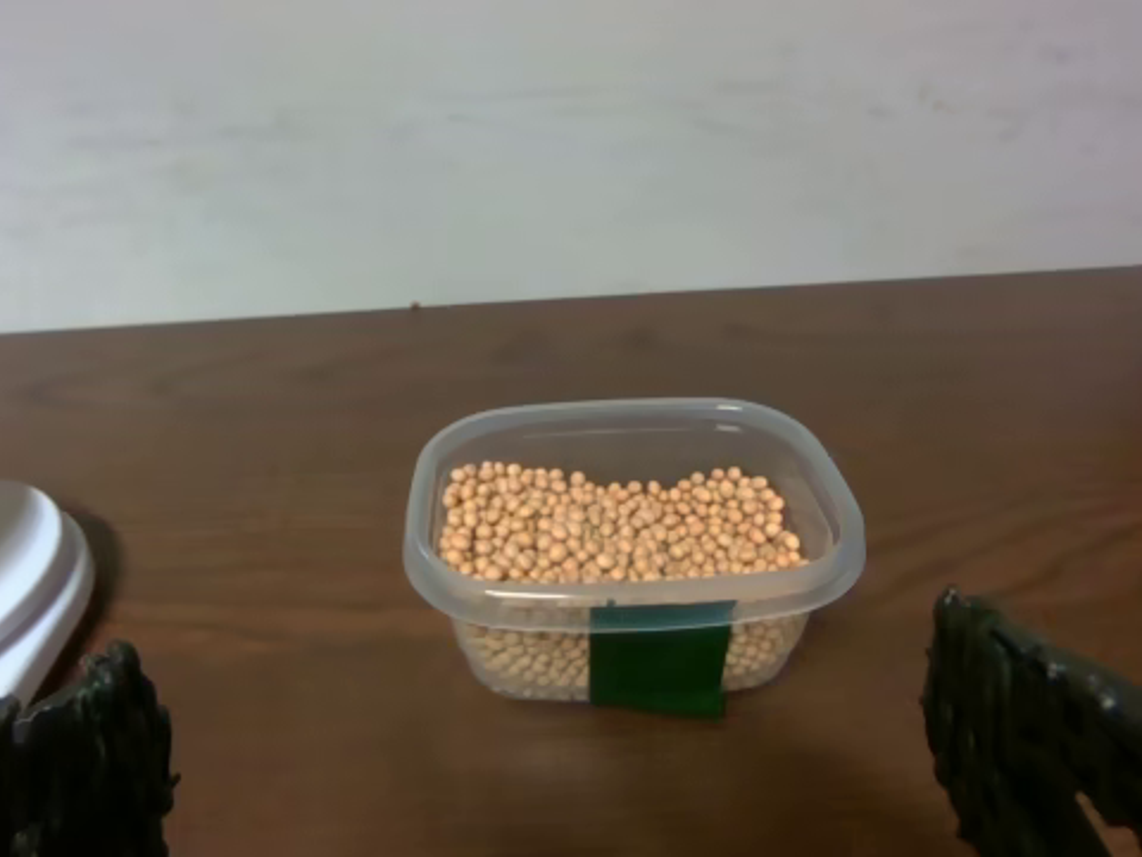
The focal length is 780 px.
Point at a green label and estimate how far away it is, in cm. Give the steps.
Position in the image: (657, 667)
Opposite edges: (591, 660), (724, 660)
Apparent size = 724 − 591 = 133 px
Physical size ≈ 4.6 cm
Depth = focal length × physical size ÷ apparent size = 780 × 4.6 ÷ 133 = 27.0 cm
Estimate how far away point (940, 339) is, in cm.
53.2
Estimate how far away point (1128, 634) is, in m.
0.31
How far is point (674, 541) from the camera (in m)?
0.31
